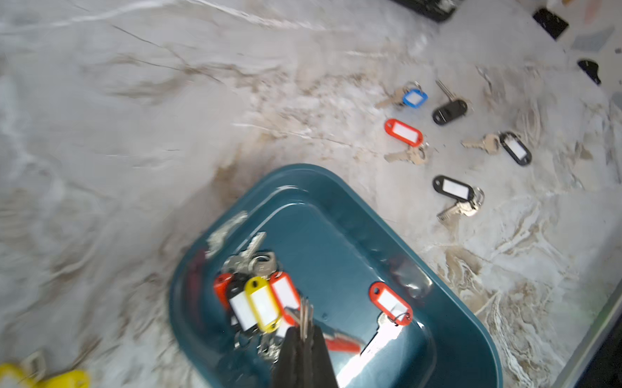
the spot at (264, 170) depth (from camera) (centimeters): 25.6
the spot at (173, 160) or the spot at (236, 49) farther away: spot at (236, 49)
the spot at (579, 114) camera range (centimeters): 34.5
